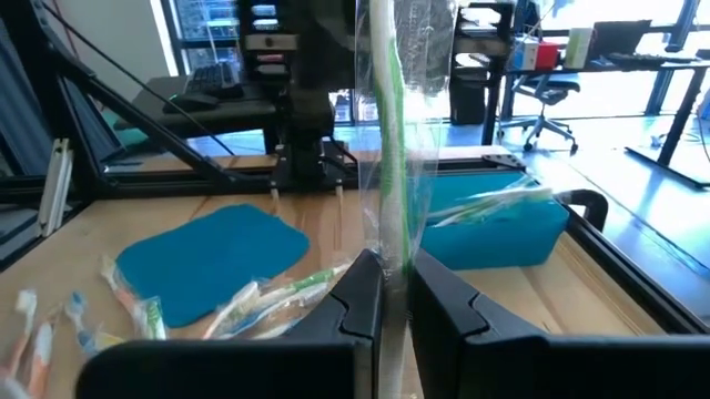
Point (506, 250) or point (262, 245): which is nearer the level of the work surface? Point (262, 245)
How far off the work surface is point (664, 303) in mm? 15 mm
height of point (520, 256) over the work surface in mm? 16 mm
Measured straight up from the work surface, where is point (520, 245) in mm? 33 mm
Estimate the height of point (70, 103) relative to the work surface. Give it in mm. 154 mm
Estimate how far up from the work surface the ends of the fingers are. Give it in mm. 214 mm
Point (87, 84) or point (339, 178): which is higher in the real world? Point (87, 84)
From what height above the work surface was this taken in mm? 285 mm
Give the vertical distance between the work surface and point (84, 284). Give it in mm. 0 mm
